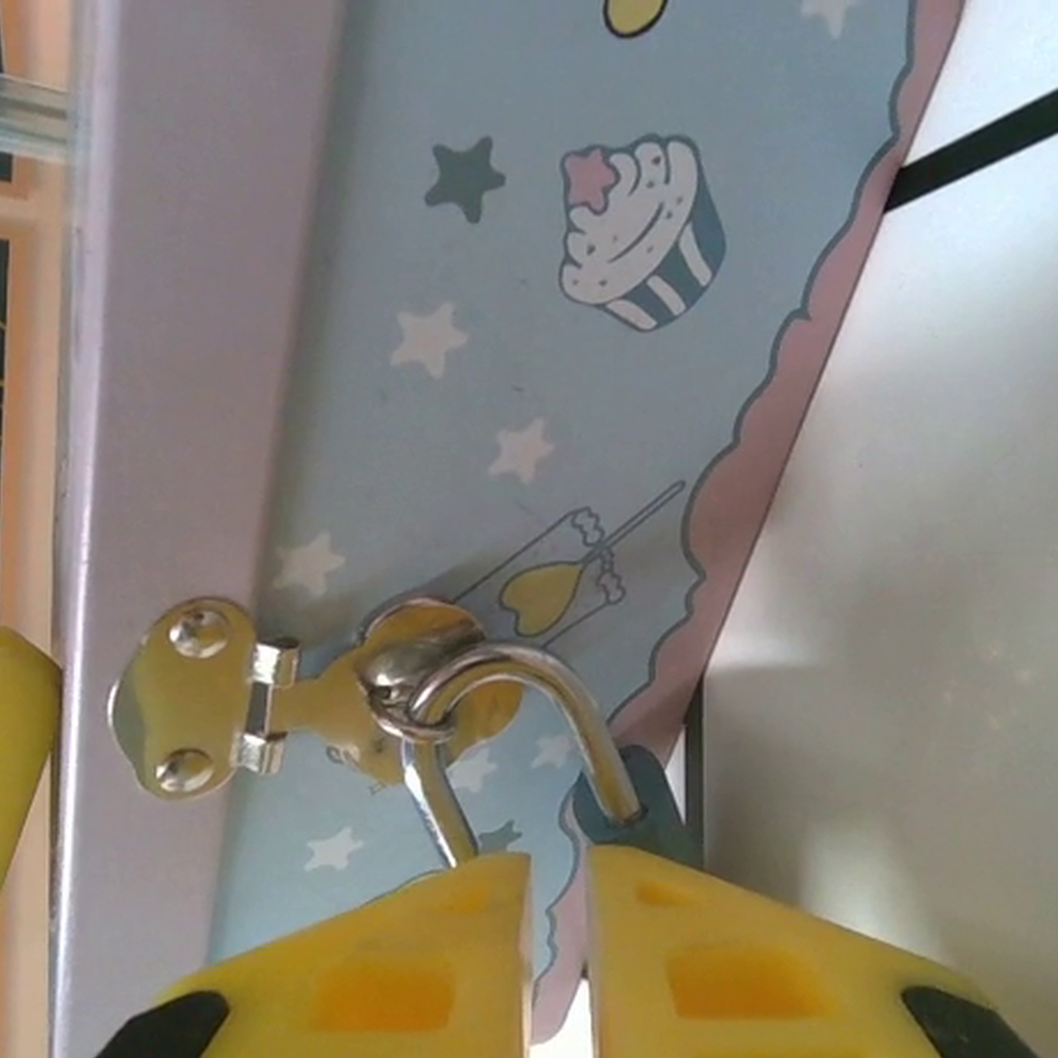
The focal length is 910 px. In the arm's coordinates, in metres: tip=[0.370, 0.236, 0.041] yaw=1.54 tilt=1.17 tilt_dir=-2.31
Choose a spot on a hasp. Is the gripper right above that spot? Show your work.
Hasp: at (215, 695)
Spot straight below the gripper: (778, 870)
Gap right in the image ≈ -0.010 m
Gap up in the image ≈ 0.021 m
Image right, in the arm's axes = (cos(yaw), sin(yaw)) = (cos(1.54), sin(1.54)) = (0.031, 1.000)
Image up, in the arm's axes = (-sin(yaw), cos(yaw)) = (-1.000, 0.031)
Move = gap right × image right + gap up × image up = -0.010 × (0.031, 1.000) + 0.021 × (-1.000, 0.031) = (-0.021, -0.009) m
Target = tip + move = (0.370, 0.236) + (-0.021, -0.009) = (0.349, 0.227) m
Length of the move = √((-0.021)² + (-0.009)²) = 0.023 m
Lined up (within 0.02 m)? 0.023 ≥ 0.02, so no
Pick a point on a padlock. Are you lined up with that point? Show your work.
Padlock: at (507, 663)
Spot straight below the gripper: (778, 870)
Gap right in the image ≈ -0.001 m
Gap up in the image ≈ 0.024 m
Image right, in the arm's axes = (cos(yaw), sin(yaw)) = (cos(1.54), sin(1.54)) = (0.031, 1.000)
Image up, in the arm's axes = (-sin(yaw), cos(yaw)) = (-1.000, 0.031)
Move = gap right × image right + gap up × image up = -0.001 × (0.031, 1.000) + 0.024 × (-1.000, 0.031) = (-0.024, 0.000) m
Target = tip + move = (0.370, 0.236) + (-0.024, 0.000) = (0.346, 0.236) m
Length of the move = √((-0.024)² + 0.000²) = 0.024 m
Lined up (within 0.02 m)? 0.024 ≥ 0.02, so no
